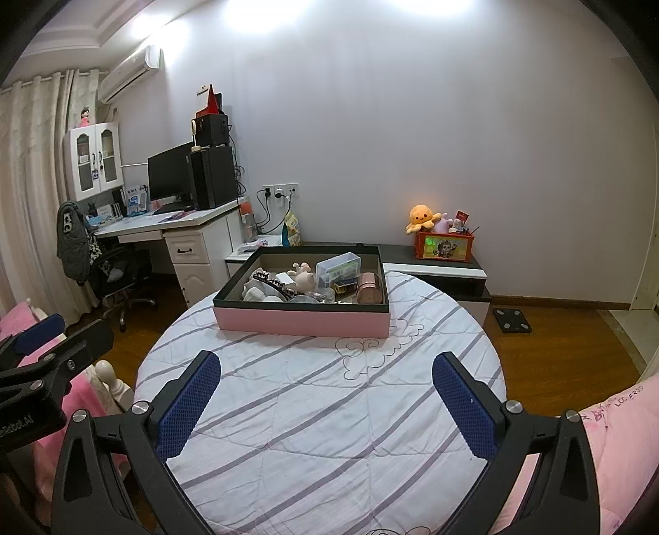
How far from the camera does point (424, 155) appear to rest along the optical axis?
126.5 centimetres

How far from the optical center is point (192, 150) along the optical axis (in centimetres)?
118.4

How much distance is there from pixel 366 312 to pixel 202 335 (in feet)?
0.90

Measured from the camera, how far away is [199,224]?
1187 millimetres

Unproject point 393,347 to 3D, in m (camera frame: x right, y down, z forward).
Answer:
(0.100, 0.094, 0.351)

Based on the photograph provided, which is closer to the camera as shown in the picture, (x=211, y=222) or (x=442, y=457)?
(x=442, y=457)

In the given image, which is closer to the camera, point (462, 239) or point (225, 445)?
point (225, 445)

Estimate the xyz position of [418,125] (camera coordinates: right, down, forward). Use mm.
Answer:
(541, -906, 1186)

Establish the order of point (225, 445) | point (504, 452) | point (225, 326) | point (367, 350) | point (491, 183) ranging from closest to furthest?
point (504, 452) < point (225, 445) < point (367, 350) < point (225, 326) < point (491, 183)

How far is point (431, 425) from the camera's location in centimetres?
23.1

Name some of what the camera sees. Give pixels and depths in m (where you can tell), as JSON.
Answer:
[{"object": "orange plush", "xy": [422, 215], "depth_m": 1.281}, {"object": "striped white cover", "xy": [322, 395], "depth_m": 0.288}, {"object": "pink cylinder", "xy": [368, 288], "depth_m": 0.417}, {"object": "clear plastic case", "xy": [338, 265]}, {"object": "black scale", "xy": [510, 318], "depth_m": 1.380}, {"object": "black hair clip", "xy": [274, 284], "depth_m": 0.443}]

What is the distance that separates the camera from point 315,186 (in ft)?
4.93

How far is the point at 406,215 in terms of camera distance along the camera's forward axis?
4.797 feet

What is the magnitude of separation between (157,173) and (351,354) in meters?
1.97

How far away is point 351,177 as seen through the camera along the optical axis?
142.9 cm

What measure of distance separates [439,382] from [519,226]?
69.29 inches

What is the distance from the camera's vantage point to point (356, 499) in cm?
16.7

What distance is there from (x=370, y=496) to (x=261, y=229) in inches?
67.03
